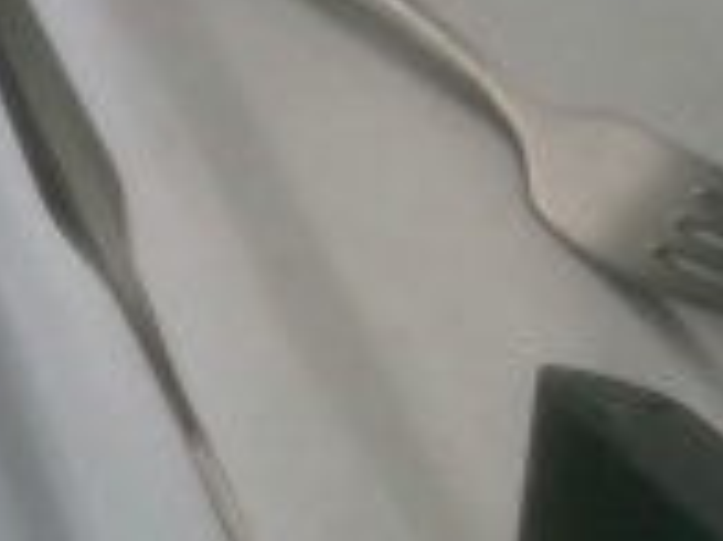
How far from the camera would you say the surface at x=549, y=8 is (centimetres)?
Maybe 20.8 centimetres.
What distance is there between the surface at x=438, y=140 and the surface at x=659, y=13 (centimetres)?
They're about 4.3 centimetres apart.
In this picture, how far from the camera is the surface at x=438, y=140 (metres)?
Roughly 0.198 metres from the viewpoint.
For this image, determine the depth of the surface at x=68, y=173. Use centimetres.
That's 13.2 centimetres.
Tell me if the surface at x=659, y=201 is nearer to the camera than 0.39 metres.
yes
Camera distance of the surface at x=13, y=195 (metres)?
Estimated at 0.185 metres.
